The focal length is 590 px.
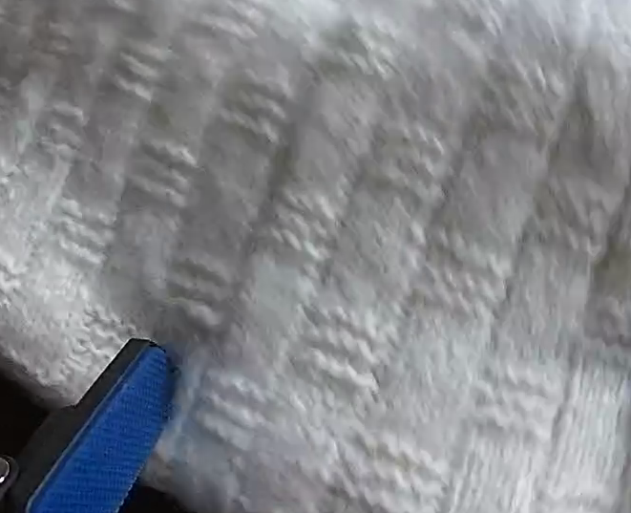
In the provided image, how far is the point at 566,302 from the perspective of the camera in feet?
0.336

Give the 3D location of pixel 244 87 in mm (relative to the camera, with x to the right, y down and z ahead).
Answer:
(-15, -33, 114)

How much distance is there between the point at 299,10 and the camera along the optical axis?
0.113m

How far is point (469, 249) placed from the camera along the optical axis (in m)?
0.105

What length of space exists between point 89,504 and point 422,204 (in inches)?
3.13

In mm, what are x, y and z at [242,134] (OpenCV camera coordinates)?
(-15, -24, 114)

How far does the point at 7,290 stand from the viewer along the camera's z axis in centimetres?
12.3

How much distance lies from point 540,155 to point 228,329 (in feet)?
0.222

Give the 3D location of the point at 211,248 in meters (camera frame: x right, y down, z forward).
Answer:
(-0.021, -0.001, 0.115)

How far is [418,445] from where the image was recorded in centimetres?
10.2

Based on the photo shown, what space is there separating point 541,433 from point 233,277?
0.065 meters

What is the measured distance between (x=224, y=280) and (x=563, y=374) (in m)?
0.067

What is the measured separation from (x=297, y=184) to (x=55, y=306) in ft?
0.199

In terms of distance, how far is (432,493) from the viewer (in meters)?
0.103

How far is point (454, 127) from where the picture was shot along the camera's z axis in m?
0.106

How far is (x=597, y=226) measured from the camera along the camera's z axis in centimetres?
10.1

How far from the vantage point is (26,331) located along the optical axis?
4.76 inches

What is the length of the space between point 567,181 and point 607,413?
0.046 metres
